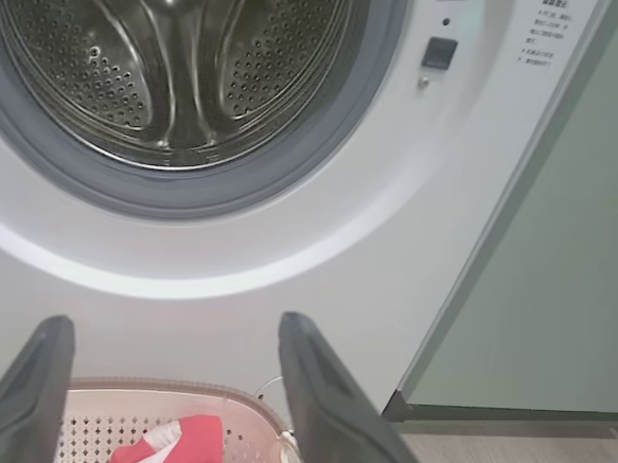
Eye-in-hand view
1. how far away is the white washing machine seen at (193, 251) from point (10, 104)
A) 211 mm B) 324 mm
A
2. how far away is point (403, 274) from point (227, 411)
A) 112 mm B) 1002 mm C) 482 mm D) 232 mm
D
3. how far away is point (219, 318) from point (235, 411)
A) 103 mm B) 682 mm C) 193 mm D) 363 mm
A
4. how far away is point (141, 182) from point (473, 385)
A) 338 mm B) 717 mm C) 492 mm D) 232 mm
C
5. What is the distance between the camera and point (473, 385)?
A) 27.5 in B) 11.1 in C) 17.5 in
A
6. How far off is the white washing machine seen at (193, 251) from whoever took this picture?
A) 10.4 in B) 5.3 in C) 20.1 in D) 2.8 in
C
